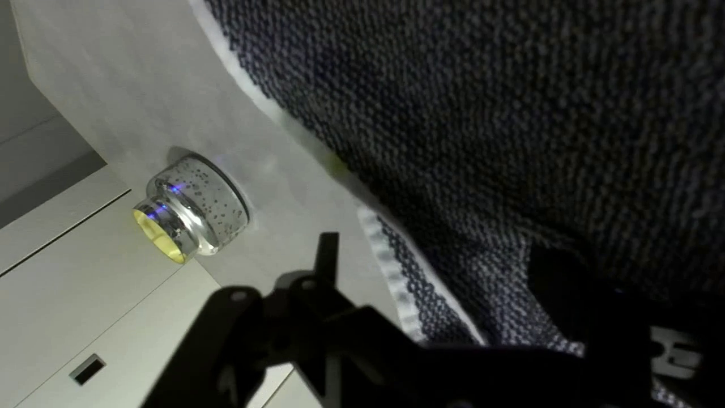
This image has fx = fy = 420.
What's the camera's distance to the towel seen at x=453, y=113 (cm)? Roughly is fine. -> The camera is 15 cm from the towel seen at x=453, y=113.
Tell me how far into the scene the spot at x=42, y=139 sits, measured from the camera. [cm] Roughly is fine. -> The camera is 210 cm from the spot at x=42, y=139.
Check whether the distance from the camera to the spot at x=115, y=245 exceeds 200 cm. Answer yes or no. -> No.
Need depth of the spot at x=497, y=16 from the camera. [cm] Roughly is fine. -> Looks like 12 cm.
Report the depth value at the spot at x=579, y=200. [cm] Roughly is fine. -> Somewhere near 14 cm.
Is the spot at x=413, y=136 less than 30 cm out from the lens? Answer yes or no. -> Yes.
